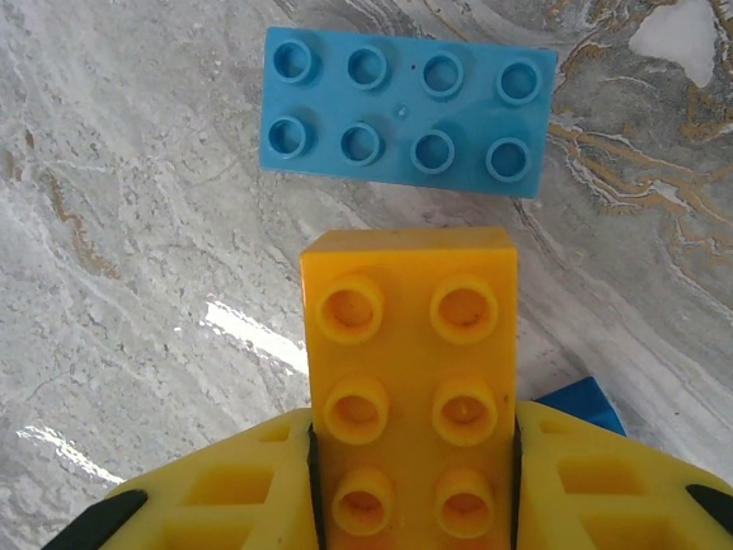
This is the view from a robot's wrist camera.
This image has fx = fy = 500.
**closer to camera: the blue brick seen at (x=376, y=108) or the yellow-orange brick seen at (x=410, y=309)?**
The yellow-orange brick

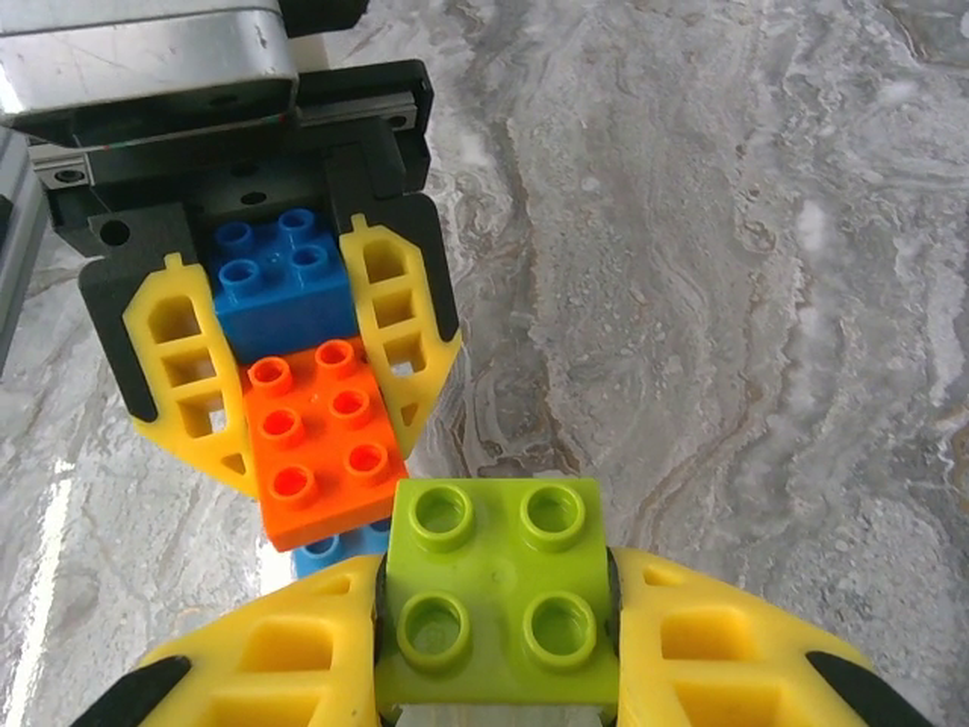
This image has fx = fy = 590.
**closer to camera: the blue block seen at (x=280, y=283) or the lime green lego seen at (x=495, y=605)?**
The lime green lego

